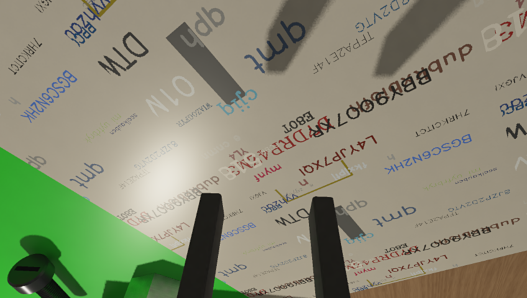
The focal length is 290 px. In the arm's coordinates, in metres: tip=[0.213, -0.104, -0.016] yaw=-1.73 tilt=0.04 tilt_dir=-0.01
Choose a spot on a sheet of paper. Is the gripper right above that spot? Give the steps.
Sheet of paper: at (282, 125)
Spot straight below the gripper: (268, 143)
Error right in the image ≈ 0.005 m
Error up in the image ≈ 0.010 m
Image right, in the arm's axes = (cos(yaw), sin(yaw)) = (cos(-1.73), sin(-1.73)) = (-0.159, -0.987)
Image up, in the arm's axes = (-sin(yaw), cos(yaw)) = (0.987, -0.159)
Move = error right · image right + error up · image up = 0.005 · (-0.159, -0.987) + 0.010 · (0.987, -0.159) = (0.009, -0.007) m
New position = tip + move = (0.213, -0.104) + (0.009, -0.007) = (0.222, -0.111) m
Distance to move = √(0.009² + (-0.007)²) = 0.011 m
Lined up (within 0.02 m)? 0.011 < 0.02, so yes
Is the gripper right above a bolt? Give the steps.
Bolt: at (35, 277)
Spot straight below the gripper: (268, 143)
Error right in the image ≈ -0.144 m
Error up in the image ≈ -0.103 m
Image right, in the arm's axes = (cos(yaw), sin(yaw)) = (cos(-1.73), sin(-1.73)) = (-0.159, -0.987)
Image up, in the arm's axes = (-sin(yaw), cos(yaw)) = (0.987, -0.159)
Move = error right · image right + error up · image up = -0.144 · (-0.159, -0.987) + (-0.103) · (0.987, -0.159) = (-0.079, 0.159) m
New position = tip + move = (0.213, -0.104) + (-0.079, 0.159) = (0.134, 0.055) m
Distance to move = √((-0.079)² + 0.159²) = 0.178 m
Lined up (within 0.02 m)? 0.178 ≥ 0.02, so no
